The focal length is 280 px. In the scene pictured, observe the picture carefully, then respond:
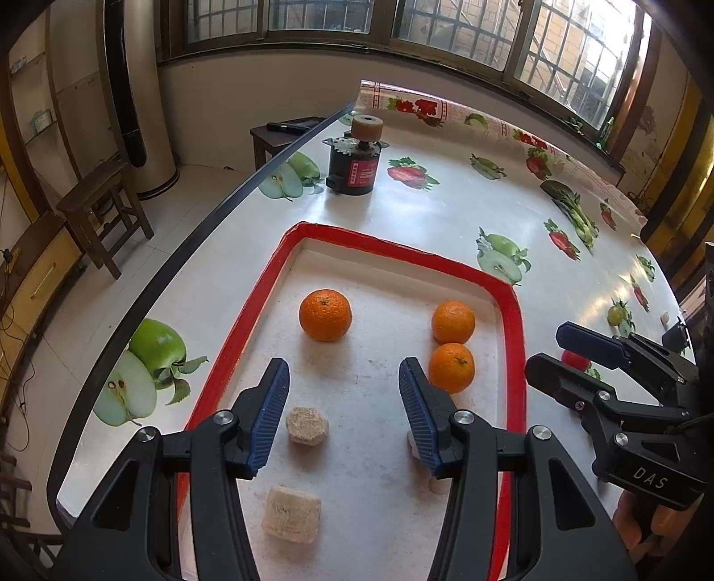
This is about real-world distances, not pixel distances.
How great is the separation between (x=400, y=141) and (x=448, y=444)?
48.3cm

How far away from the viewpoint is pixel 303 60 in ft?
3.203

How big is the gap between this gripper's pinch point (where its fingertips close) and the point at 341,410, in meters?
0.057

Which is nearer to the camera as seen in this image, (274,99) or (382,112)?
(382,112)

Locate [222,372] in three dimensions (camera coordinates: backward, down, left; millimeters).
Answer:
(-152, 48, 74)

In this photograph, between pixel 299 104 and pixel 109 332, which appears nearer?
pixel 109 332

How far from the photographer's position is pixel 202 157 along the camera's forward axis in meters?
1.612

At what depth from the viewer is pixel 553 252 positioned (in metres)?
0.307

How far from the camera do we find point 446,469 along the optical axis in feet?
0.206

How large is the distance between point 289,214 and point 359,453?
0.750 feet

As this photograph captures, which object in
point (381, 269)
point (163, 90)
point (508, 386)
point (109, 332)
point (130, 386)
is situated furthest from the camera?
point (163, 90)

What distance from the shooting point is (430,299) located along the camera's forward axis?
0.230 metres

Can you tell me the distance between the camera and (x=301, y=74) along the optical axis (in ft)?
3.421

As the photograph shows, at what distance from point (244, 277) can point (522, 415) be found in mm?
242

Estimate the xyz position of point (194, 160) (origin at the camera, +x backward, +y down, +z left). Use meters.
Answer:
(-1.640, -0.977, 1.088)

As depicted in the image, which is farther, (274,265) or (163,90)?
(163,90)

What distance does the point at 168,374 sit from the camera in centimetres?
16.3

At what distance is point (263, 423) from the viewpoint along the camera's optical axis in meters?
0.079

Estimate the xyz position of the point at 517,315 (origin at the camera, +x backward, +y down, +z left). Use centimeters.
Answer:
(-20.0, 1.9, -14.8)

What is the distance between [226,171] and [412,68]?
135.0cm

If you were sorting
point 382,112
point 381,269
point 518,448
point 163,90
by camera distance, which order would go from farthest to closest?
point 163,90 → point 382,112 → point 381,269 → point 518,448

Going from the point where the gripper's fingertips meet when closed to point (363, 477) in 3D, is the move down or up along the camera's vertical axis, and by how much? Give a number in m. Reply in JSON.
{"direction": "down", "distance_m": 0.080}

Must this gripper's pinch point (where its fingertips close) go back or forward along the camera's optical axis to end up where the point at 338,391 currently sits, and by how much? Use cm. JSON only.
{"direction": "forward", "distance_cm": 4.6}

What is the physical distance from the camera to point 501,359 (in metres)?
0.199

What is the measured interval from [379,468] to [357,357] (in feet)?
0.263

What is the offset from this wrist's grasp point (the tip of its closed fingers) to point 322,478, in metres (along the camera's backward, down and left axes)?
(-0.011, 0.079, 0.012)

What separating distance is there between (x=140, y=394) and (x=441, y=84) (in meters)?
1.396
